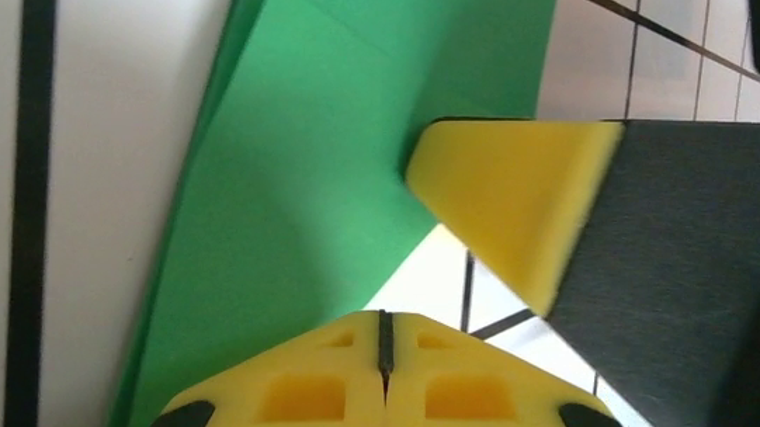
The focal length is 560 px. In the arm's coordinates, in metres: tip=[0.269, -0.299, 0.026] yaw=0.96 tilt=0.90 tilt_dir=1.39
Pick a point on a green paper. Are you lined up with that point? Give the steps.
Green paper: pixel (398, 0)
Where the gripper would land if lowered vertically: (321, 312)
Offset right in the image ≈ 0.019 m
Offset up in the image ≈ 0.058 m
Image right, in the arm's axes = (cos(yaw), sin(yaw)) = (cos(0.96), sin(0.96)) = (0.574, 0.819)
Image up, in the arm's axes = (-sin(yaw), cos(yaw)) = (-0.819, 0.574)
Move = offset right * image right + offset up * image up = 0.019 * (0.574, 0.819) + 0.058 * (-0.819, 0.574) = (-0.037, 0.049) m
New position = tip + move = (0.269, -0.299) + (-0.037, 0.049) = (0.232, -0.250) m
Distance to move = sqrt((-0.037)^2 + 0.049^2) = 0.061 m
Lined up (within 0.02 m)? 0.061 >= 0.02, so no
